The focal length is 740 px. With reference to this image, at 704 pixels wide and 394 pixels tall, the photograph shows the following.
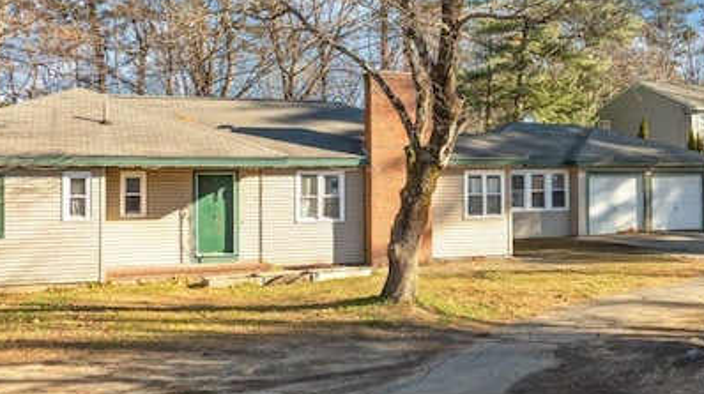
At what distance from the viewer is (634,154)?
24327 millimetres

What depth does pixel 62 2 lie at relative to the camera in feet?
82.9

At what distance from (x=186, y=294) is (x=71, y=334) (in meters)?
3.56

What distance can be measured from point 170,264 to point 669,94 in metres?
27.9

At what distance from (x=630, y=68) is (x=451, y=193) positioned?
28.1 metres

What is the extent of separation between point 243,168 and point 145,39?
12.0m

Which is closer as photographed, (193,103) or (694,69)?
(193,103)

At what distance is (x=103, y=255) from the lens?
1448 centimetres

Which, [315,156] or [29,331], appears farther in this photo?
[315,156]

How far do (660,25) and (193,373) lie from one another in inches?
1768

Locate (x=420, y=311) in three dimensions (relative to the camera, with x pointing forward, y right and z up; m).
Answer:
(11.01, 1.02, -1.70)

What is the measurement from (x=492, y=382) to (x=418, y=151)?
449 centimetres

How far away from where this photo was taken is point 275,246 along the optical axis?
1626 cm

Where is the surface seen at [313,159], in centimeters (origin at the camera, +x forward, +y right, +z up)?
(1591, -80, 80)

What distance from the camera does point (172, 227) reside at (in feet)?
51.9

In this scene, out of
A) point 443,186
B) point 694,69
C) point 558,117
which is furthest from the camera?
point 694,69

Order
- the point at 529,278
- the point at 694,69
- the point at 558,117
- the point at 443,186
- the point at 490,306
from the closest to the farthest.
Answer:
1. the point at 490,306
2. the point at 529,278
3. the point at 443,186
4. the point at 558,117
5. the point at 694,69

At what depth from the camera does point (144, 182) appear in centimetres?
1559

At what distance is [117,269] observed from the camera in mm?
15344

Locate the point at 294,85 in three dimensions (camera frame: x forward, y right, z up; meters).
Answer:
(28.28, -2.18, 4.26)

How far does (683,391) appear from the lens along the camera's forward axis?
6882mm

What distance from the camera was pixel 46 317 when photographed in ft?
36.7

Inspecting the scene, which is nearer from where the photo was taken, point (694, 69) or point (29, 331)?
point (29, 331)
